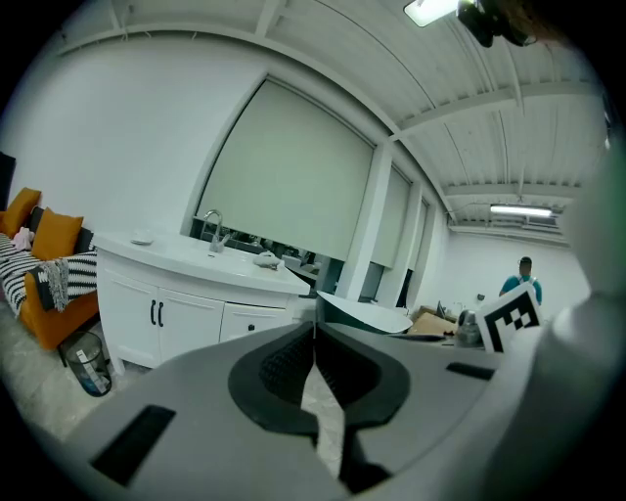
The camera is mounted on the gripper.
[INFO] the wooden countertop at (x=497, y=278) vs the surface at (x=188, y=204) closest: Not visible
[INFO] vanity position in the image: (x=186, y=294)
[INFO] lens-to-surface at (x=231, y=171) distance (metres): 1.068
